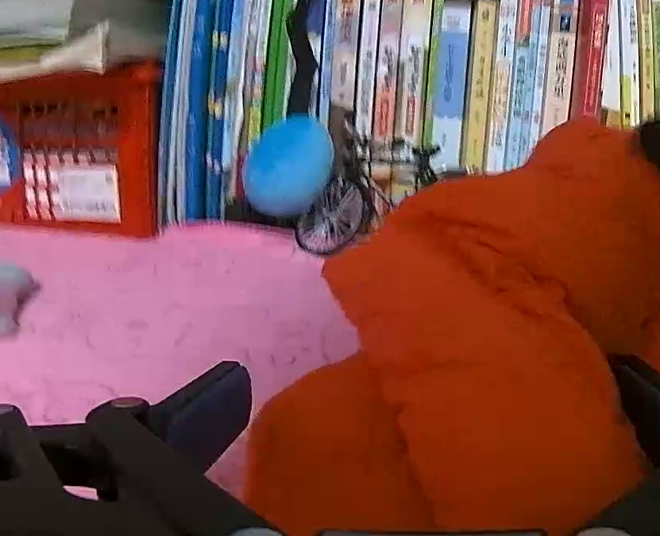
**Is the pink bedcover @ [75, 315] nearer to the point the photo was taken from than the model bicycle @ [346, 197]?**
yes

**Looking at this photo, is the point at [179, 344] farther from the camera than the point at [306, 40]?**
no

**If you measured straight from the red crate @ [12, 159] to the pink bedcover @ [75, 315] with a ruler, what would you get? Tell me briefly.**
Taking depth into account, the red crate @ [12, 159] and the pink bedcover @ [75, 315] are 217 mm apart.

**So is the red crate @ [12, 159] further from the camera than 200 mm, would you say?**
yes

